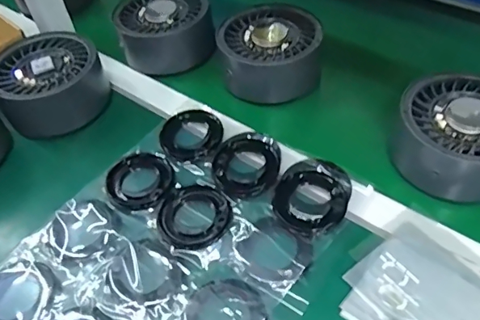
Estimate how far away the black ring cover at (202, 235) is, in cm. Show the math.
Edges: (157, 217), (232, 217)
True size ≈ 8.0 cm
Size in the image = 232 - 157 = 75 px
Focal length ≈ 460 px
Depth = focal length × true size / size in the image = 460 × 8.0 / 75 = 49.1 cm
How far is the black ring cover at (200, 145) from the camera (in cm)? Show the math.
Edges: (159, 135), (223, 135)
True size ≈ 7.9 cm
Size in the image = 223 - 159 = 64 px
Depth = focal length × true size / size in the image = 460 × 7.9 / 64 = 56.8 cm
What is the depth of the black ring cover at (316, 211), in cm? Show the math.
Edges: (273, 197), (350, 197)
True size ≈ 8.4 cm
Size in the image = 350 - 273 = 77 px
Depth = focal length × true size / size in the image = 460 × 8.4 / 77 = 50.2 cm
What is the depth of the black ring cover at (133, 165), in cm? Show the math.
Edges: (105, 181), (174, 181)
True size ≈ 8.0 cm
Size in the image = 174 - 105 = 69 px
Depth = focal length × true size / size in the image = 460 × 8.0 / 69 = 53.3 cm
